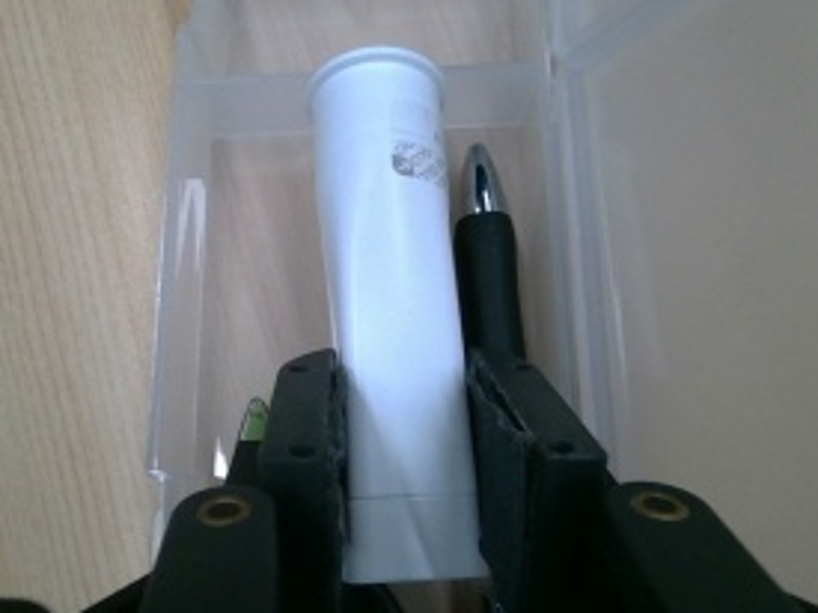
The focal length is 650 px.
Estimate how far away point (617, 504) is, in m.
0.07
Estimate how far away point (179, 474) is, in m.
0.13
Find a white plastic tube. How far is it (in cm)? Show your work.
Pixel: (379, 84)
Endpoints: (375, 48), (415, 579)
Span in pixels = √((415 - 375)² + (579 - 48)²) = 533 px
Real span ≈ 8.1 cm
Depth = focal length × real span / span in pixels = 650 × 8.1 / 533 = 9.9 cm
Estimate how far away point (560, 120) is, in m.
0.14
